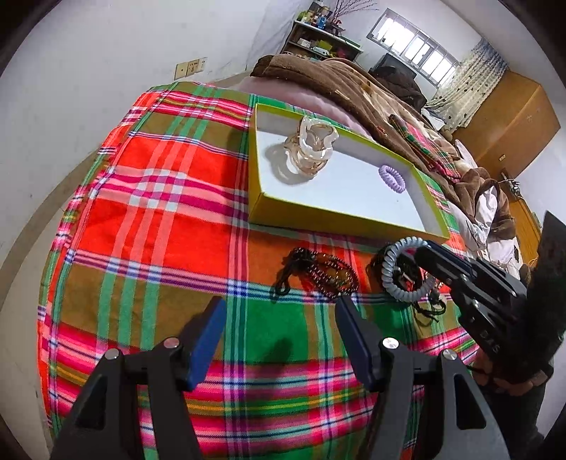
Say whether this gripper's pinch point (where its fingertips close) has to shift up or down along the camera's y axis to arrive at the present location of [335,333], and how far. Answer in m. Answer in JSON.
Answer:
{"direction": "down", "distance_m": 0.033}

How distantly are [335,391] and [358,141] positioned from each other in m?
0.298

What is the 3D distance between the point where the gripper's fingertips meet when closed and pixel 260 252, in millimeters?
42

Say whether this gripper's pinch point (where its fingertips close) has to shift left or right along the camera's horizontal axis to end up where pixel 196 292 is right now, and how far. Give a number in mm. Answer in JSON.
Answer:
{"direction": "left", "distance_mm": 52}

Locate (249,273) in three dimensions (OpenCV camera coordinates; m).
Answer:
(-0.021, 0.021, 0.147)

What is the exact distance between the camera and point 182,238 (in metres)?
0.138

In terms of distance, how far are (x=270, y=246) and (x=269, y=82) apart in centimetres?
44.2

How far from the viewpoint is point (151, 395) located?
4.6cm

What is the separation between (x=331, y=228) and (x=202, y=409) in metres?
0.168

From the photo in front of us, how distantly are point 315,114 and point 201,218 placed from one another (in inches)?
10.95

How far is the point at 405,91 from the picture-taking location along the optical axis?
1539 millimetres

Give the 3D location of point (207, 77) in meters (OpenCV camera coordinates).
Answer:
(-0.438, -1.003, 0.978)

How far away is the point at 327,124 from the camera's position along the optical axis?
9.10 inches

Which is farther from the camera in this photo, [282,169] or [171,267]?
[282,169]

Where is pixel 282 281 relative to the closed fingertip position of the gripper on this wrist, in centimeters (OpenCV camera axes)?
(0.2, -0.8, 2.0)

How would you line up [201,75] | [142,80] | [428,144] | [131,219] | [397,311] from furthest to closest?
1. [201,75]
2. [428,144]
3. [142,80]
4. [397,311]
5. [131,219]

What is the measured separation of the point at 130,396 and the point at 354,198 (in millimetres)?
256

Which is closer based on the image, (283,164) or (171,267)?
(171,267)

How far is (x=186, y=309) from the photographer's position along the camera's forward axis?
120mm

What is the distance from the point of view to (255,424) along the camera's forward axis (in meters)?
0.099

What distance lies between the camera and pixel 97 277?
102 mm

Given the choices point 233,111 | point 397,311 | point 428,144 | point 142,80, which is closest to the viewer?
point 397,311

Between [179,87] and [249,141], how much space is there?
167 mm

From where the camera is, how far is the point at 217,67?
3.261ft

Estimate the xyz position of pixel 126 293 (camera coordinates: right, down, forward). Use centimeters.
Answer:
(-9.4, 3.1, 10.7)

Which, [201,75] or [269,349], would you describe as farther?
[201,75]

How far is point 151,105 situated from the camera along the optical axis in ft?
0.629
